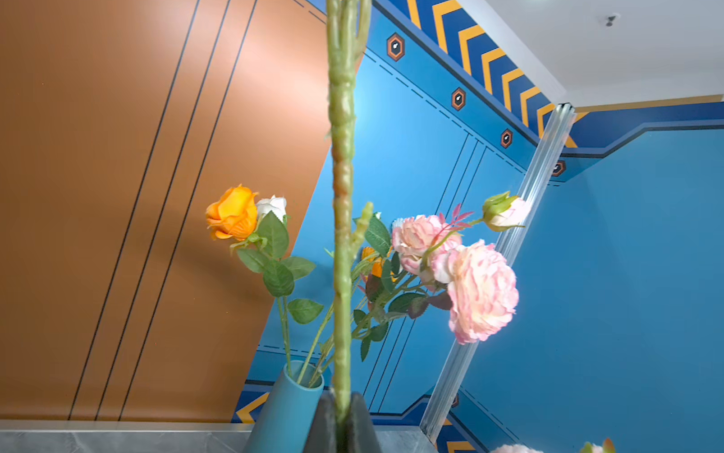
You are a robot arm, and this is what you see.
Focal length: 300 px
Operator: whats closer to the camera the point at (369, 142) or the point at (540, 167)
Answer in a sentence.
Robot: Of the point at (369, 142) and the point at (540, 167), the camera is closer to the point at (369, 142).
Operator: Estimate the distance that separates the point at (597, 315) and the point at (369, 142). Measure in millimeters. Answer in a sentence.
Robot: The straight-line distance between the point at (597, 315) and the point at (369, 142) is 613 mm.
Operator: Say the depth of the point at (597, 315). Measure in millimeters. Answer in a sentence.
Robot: From where the picture was taken, the point at (597, 315) is about 699 mm away.
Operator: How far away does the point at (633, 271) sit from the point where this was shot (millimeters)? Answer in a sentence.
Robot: The range from the camera to the point at (633, 271) is 675 mm.
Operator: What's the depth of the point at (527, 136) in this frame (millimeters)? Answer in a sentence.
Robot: The range from the camera to the point at (527, 136) is 863 mm.
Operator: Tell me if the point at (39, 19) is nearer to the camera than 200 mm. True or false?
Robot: False
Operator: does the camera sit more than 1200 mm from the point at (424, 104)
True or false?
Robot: False
